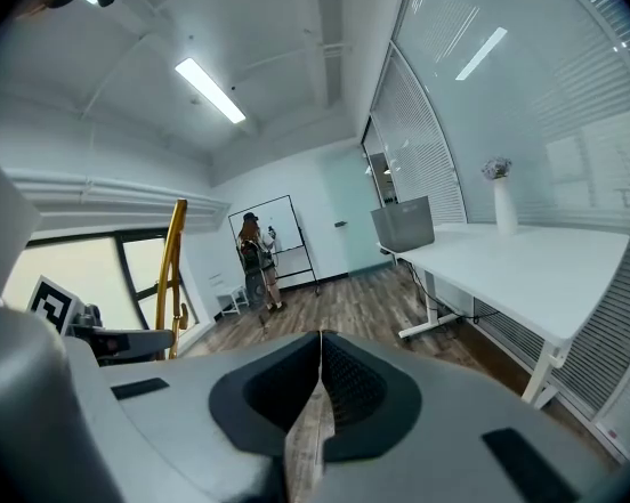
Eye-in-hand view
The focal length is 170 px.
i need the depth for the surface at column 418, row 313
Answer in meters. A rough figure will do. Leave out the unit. 1.45
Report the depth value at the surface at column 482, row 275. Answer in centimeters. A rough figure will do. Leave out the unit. 33
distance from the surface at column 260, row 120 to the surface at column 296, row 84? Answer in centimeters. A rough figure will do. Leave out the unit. 103
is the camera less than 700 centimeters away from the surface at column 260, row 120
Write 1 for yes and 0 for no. 1
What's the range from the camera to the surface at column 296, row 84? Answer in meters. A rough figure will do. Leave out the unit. 2.27
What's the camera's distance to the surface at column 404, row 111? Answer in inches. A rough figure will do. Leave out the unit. 47
